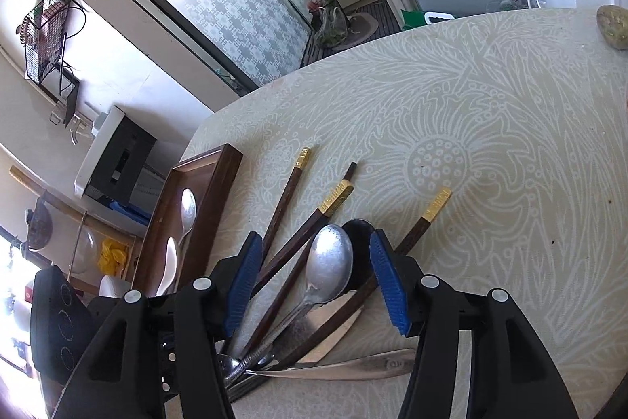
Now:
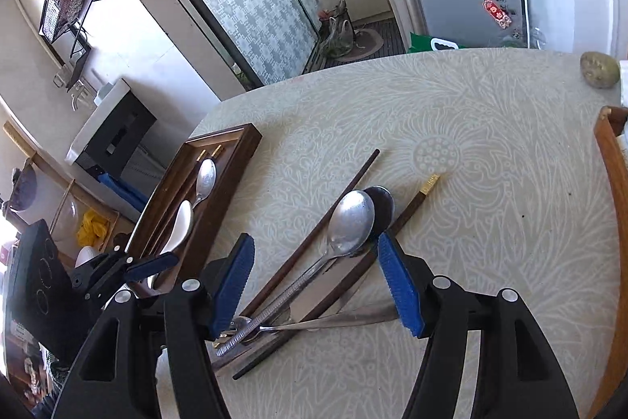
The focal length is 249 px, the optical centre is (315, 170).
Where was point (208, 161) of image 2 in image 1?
[188, 191]
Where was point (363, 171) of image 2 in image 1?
[346, 194]
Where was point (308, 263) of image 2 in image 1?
[291, 309]
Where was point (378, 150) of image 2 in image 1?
[359, 164]
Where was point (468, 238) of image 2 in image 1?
[481, 279]
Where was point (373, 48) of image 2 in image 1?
[369, 32]
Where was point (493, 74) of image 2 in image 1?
[498, 44]
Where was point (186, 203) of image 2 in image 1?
[171, 240]
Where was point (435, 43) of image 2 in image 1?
[429, 17]
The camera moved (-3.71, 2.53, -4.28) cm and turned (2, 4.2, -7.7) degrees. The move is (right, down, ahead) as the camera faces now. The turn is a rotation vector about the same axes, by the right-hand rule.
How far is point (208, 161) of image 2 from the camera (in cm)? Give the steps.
In image 1: (188, 191)
Lens distortion: too large to triangulate
Depth ≈ 30.5 cm
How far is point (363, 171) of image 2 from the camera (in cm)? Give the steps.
In image 1: (346, 194)
Lens distortion: small
Corrected for the turn = (346, 194) rotated by (-2, -4.2, 7.7) degrees = (324, 205)
Shift in x = 324 - 363 = -39 px
Pixels from centre = 324 - 315 = 9 px
Depth = (focal length · move right - pixels from centre · move ahead) / shift = (249 · (-3.71) - 9 · (-4.28)) / (-39) = (-923.79 - (-38.52)) / (-39) = -885.27 / (-39) = 22.7 cm
